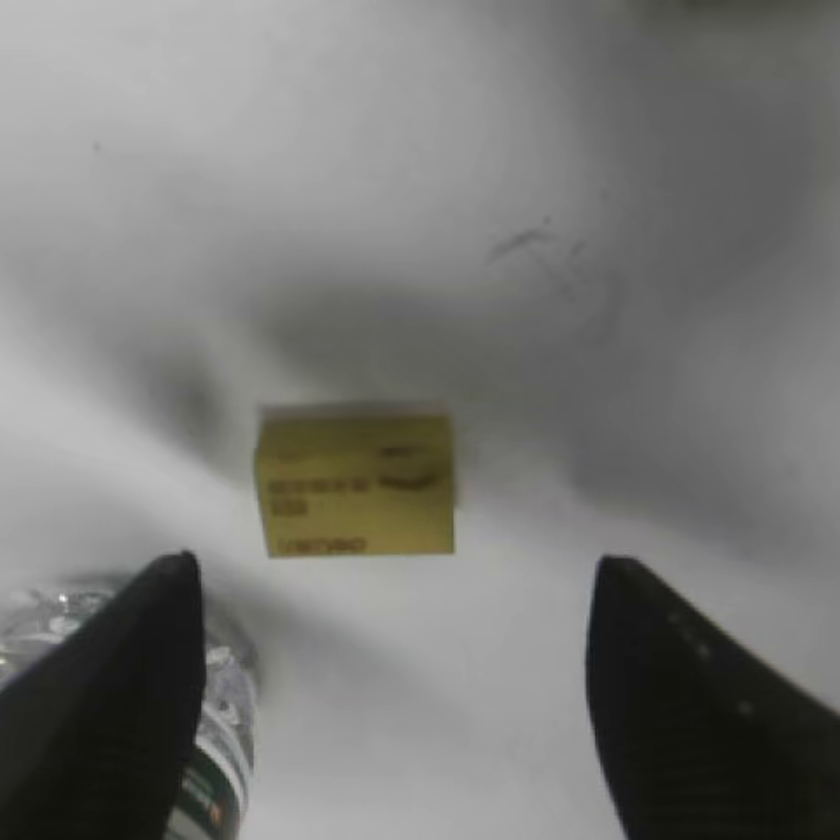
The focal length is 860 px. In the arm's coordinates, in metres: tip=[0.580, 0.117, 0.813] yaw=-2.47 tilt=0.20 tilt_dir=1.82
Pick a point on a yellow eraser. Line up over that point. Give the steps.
Yellow eraser: at (357, 482)
Where the gripper would land: (404, 516)
Gap right in the image ≈ -0.008 m
Gap up in the image ≈ 0.006 m
Image right, in the arm's axes = (cos(yaw), sin(yaw)) = (cos(-2.47), sin(-2.47)) = (-0.783, -0.622)
Image up, in the arm's axes = (-sin(yaw), cos(yaw)) = (0.622, -0.783)
Move = gap right × image right + gap up × image up = -0.008 × (-0.783, -0.622) + 0.006 × (0.622, -0.783) = (0.010, 0.000) m
New position = tip + move = (0.580, 0.117) + (0.010, 0.000) = (0.590, 0.117) m
Length of the move = √(0.010² + 0.000²) = 0.010 m
Lined up before moving (within 0.02 m)? 0.010 < 0.02, so yes
